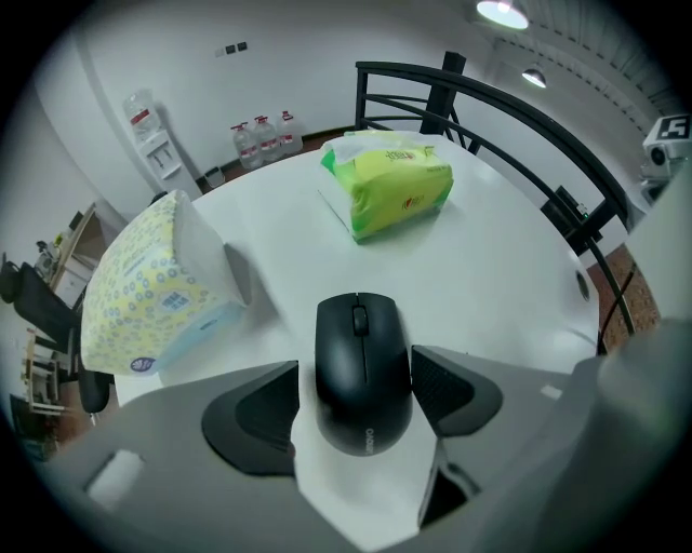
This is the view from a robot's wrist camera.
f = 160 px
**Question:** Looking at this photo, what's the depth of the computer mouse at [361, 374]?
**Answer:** 9.2 cm, roughly.

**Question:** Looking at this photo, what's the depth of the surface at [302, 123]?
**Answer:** 164.1 cm, roughly.

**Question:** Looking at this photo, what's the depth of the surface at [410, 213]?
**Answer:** 16.2 cm, roughly.

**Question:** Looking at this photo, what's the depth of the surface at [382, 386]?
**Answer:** 8.9 cm, roughly.

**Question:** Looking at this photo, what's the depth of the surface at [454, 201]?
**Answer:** 20.7 cm, roughly.

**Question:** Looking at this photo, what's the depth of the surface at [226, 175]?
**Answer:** 152.8 cm, roughly.

